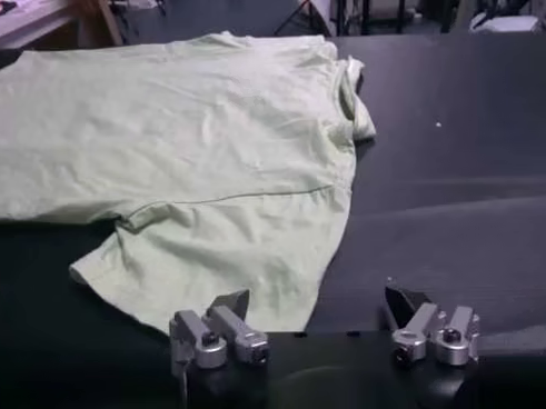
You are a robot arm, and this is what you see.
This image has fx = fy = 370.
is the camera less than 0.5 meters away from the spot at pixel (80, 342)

yes

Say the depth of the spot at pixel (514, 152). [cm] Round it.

34 centimeters or so.

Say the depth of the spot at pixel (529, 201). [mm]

I'd estimate 286 millimeters.

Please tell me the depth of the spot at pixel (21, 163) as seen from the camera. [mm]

It's roughly 389 millimeters from the lens.

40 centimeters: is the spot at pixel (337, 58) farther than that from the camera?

yes

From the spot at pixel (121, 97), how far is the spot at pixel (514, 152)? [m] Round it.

Estimated: 0.47 meters.

